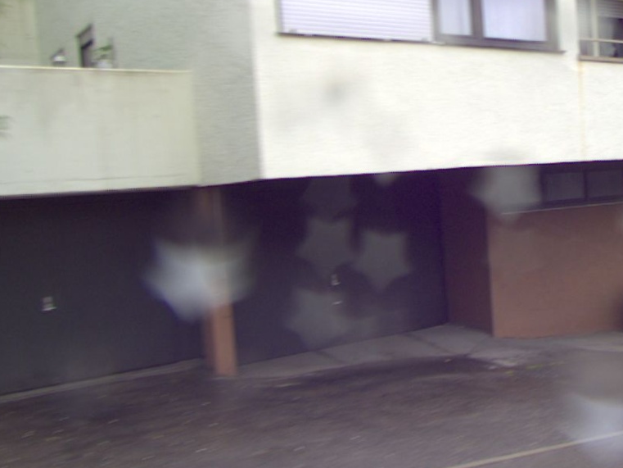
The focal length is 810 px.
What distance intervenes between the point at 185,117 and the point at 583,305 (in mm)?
7041

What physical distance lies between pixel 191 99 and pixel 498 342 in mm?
5388

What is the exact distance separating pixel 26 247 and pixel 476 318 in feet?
20.9

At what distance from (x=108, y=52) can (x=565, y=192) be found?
7300 millimetres

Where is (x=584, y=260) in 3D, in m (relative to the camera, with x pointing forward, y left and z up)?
(12.83, -4.46, -0.41)

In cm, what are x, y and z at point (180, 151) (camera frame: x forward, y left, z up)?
(971, 148, 91)

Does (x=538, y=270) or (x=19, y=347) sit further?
(x=538, y=270)

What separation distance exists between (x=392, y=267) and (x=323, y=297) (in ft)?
4.01

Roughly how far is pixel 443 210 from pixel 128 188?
5275 mm

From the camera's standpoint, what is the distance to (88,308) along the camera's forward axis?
33.7ft

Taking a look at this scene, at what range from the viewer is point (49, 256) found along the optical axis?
33.1 feet

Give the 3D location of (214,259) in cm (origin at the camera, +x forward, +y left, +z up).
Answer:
(986, 111, -30)

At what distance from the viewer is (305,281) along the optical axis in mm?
11632

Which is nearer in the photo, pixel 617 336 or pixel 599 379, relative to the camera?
pixel 599 379

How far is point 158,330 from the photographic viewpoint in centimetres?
1065

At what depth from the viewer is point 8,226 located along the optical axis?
9.89 meters

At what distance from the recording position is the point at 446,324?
502 inches

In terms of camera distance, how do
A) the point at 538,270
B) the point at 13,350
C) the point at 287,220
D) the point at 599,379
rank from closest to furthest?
the point at 599,379 → the point at 13,350 → the point at 287,220 → the point at 538,270

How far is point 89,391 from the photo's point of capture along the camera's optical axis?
31.6 feet

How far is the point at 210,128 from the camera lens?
936 centimetres

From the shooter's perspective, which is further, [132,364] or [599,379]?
[132,364]

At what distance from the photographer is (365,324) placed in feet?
39.5

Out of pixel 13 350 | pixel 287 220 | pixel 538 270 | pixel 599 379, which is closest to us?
pixel 599 379
